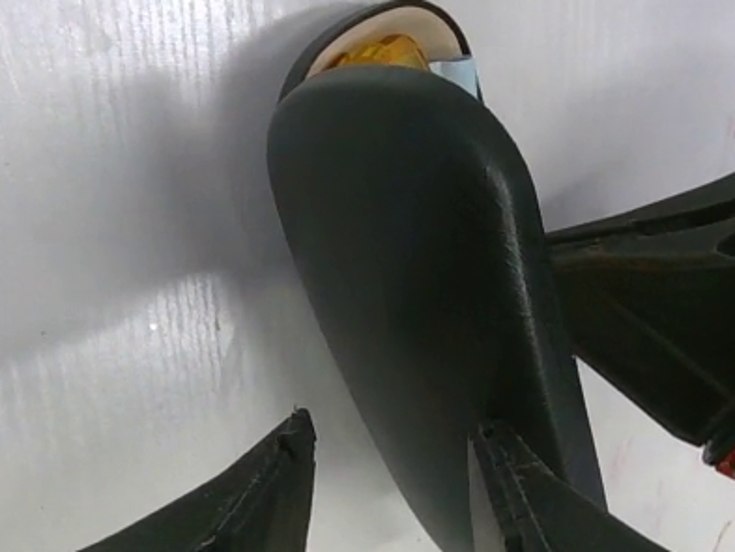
The camera sees the spot at pixel column 556, row 468 at a depth of 14 cm.
The camera is separated from the spot at pixel column 676, row 341 by 19 cm.
Taking depth into account, the spot at pixel column 556, row 468 and the spot at pixel column 629, row 279 are 7 cm apart.
